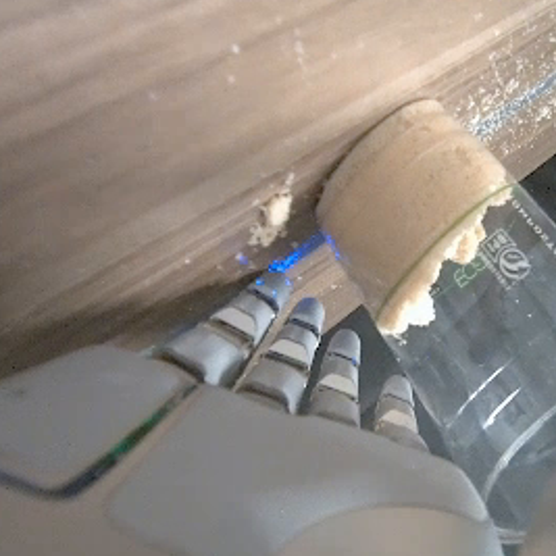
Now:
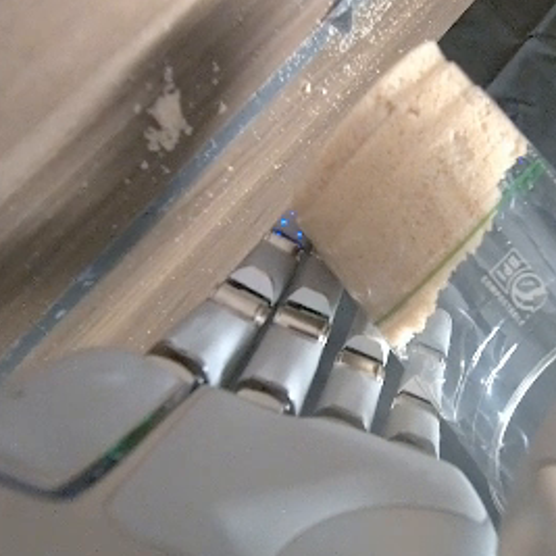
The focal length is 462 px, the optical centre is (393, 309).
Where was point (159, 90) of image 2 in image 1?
[277, 191]
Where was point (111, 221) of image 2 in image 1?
[191, 302]
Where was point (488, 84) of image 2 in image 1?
hidden
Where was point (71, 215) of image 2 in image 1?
[164, 287]
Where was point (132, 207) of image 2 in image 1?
[212, 293]
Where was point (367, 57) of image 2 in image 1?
hidden
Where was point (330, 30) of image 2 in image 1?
hidden
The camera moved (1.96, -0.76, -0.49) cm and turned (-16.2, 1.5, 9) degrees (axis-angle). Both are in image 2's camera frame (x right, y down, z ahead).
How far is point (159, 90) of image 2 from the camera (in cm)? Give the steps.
Same point in image 1: (277, 191)
Lens distortion: small, but non-square pixels can throw off triangulation
Depth by eye ≈ 13.2 cm
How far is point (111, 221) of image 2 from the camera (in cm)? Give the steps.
Same point in image 1: (191, 302)
Lens distortion: small, but non-square pixels can throw off triangulation
Depth by eye ≈ 16.3 cm
